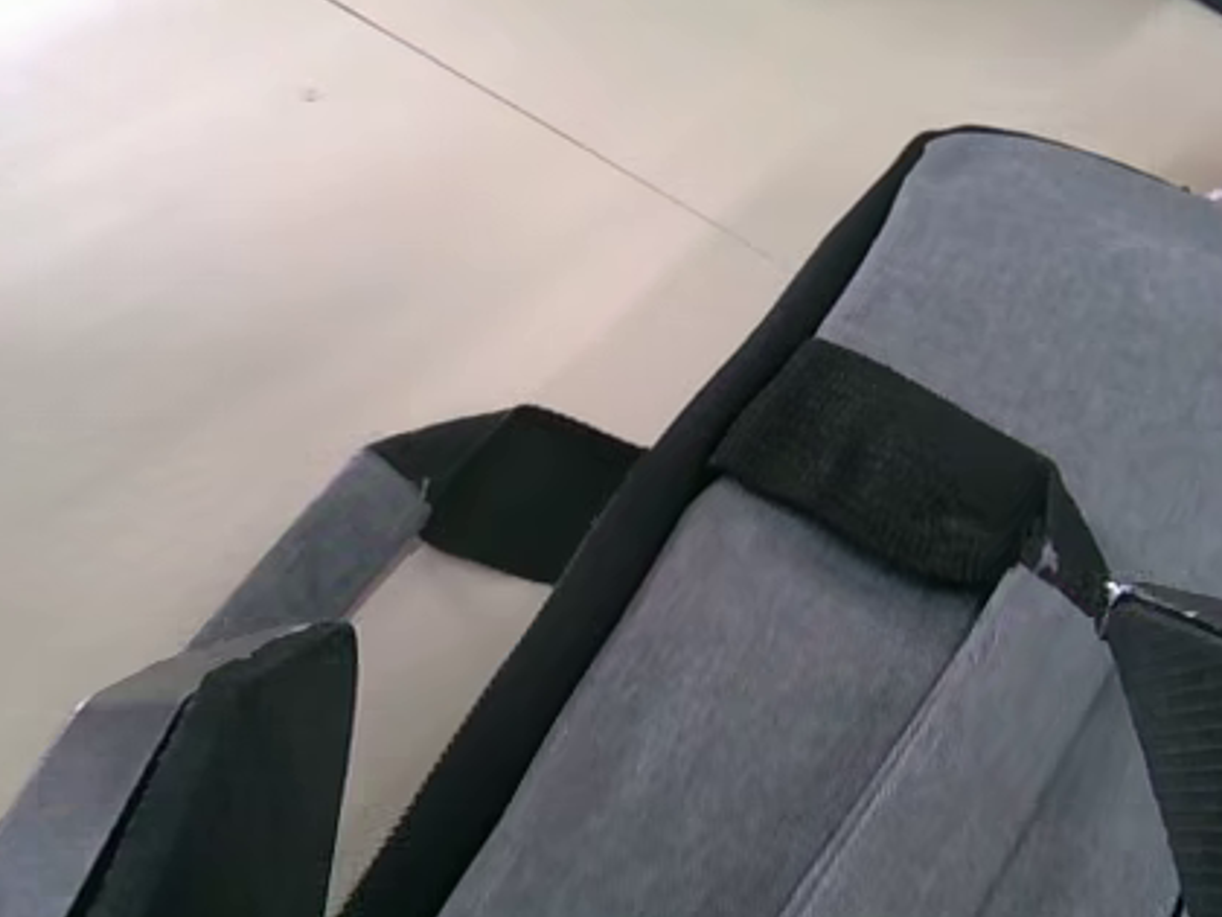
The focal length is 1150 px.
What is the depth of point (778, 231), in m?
0.30
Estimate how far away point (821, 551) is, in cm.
17.1
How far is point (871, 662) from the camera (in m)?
0.16
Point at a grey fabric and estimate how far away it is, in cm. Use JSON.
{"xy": [359, 525], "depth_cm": 22.4}
